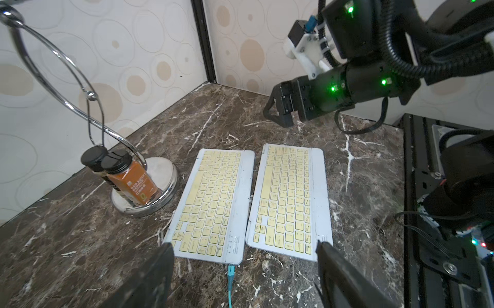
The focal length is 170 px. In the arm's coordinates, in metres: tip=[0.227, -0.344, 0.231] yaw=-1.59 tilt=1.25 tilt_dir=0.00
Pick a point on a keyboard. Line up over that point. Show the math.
Keyboard: at (204, 235)
Where the gripper would land: (256, 304)
Error right in the picture ≈ -0.091 m
Error up in the picture ≈ 0.093 m
Picture right, in the arm's axes = (cos(yaw), sin(yaw)) = (cos(-1.59), sin(-1.59)) = (-0.019, -1.000)
Picture up, in the arm's axes = (-sin(yaw), cos(yaw)) = (1.000, -0.019)
Move = error right × picture right + error up × picture up = -0.091 × (-0.019, -1.000) + 0.093 × (1.000, -0.019) = (0.095, 0.089) m
New position = tip + move = (0.227, -0.344) + (0.095, 0.089) = (0.322, -0.255) m
Distance to move = √(0.095² + 0.089²) = 0.130 m
Lined up before the move (within 0.02 m)? 0.130 ≥ 0.02, so no
